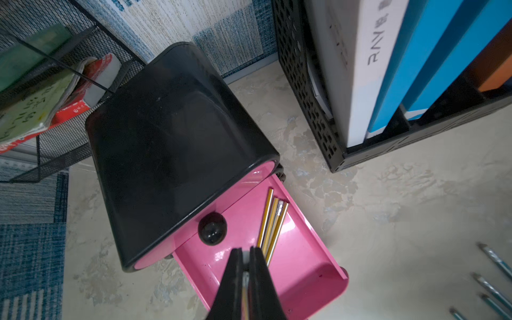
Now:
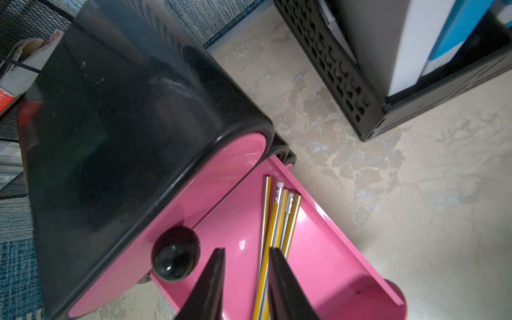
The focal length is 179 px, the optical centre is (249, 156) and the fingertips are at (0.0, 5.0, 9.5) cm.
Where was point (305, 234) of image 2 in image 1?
[288, 232]
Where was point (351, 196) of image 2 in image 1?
[321, 210]
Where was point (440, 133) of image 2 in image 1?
[380, 174]
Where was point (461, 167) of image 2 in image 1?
[390, 198]
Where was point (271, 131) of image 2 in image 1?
[278, 160]
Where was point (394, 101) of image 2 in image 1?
[350, 151]
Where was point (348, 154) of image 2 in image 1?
[321, 180]
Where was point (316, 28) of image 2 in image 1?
[308, 94]
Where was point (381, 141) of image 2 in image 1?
[343, 174]
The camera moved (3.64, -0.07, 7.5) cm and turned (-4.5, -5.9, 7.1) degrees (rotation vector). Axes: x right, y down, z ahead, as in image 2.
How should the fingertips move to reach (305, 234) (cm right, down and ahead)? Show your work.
In image 1: (288, 232)
Lens distortion: small
With the camera's turn undone = (288, 232) rotated by (4.5, 5.9, -7.1) degrees = (315, 211)
Shift in y = 211 - 234 = -23 px
Pixels from centre = 211 - 156 = 55 px
Depth = (focal length · move down - pixels from centre · move ahead) / shift = (179 · (-0.07) - 55 · 7.5) / (-23) = (-12.53 - 412.5) / (-23) = -425.03 / (-23) = 18.5 cm
Right of the camera ≈ 5.8 cm
Down from the camera ≈ 7.5 cm
From the fingertips = (right, down, depth) - fingertips = (5.8, 7.5, 18.5) - (0.0, 5.0, 9.5) = (5.8, 2.5, 9.0) cm
Between the fingers? no
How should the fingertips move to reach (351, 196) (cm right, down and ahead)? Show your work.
In image 1: (321, 210)
Lens distortion: small
With the camera's turn undone = (321, 210) rotated by (4.5, 5.9, -7.1) degrees = (347, 187)
Shift in y = 187 - 196 = -9 px, too small to triangulate
Depth by eye ≈ 21.3 cm
Right of the camera ≈ 12.2 cm
Down from the camera ≈ 4.4 cm
From the fingertips = (right, down, depth) - fingertips = (12.2, 4.4, 21.3) - (0.0, 5.0, 9.5) = (12.2, -0.6, 11.8) cm
Between the fingers? no
